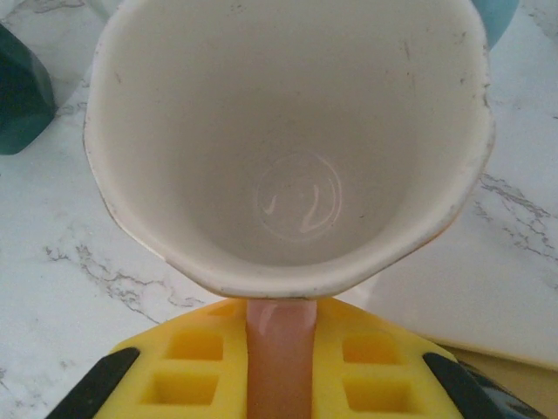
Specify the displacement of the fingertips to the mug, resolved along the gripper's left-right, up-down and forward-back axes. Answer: 0.2 centimeters right, 2.6 centimeters up and 6.1 centimeters forward
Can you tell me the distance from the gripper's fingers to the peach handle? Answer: around 2.1 centimeters
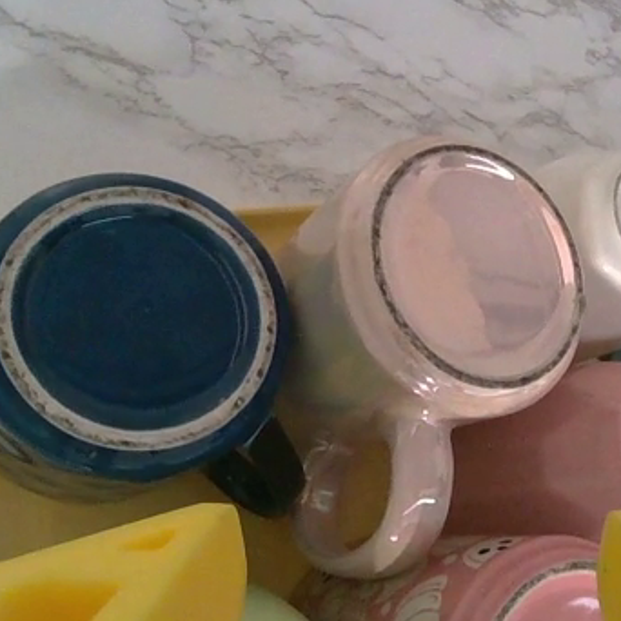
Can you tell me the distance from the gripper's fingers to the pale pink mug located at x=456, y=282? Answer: around 11.0 centimeters
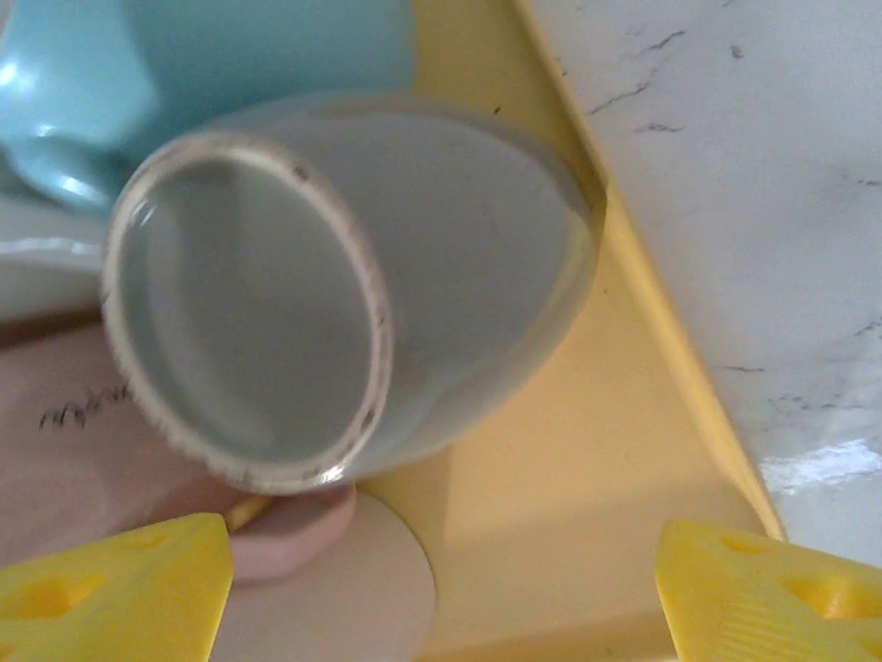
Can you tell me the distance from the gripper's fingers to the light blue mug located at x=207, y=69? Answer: around 9.6 centimeters
